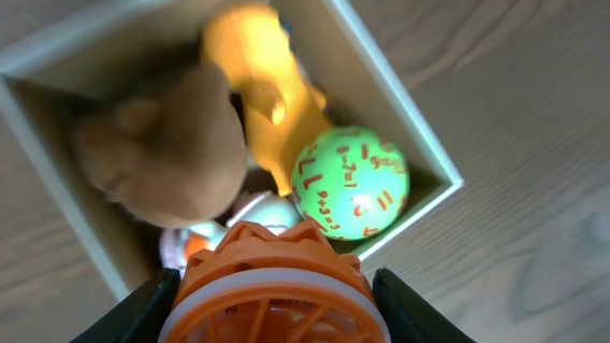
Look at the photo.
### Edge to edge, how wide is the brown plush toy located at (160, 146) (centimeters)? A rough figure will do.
9 cm

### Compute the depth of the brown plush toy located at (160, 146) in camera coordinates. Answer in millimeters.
203 mm

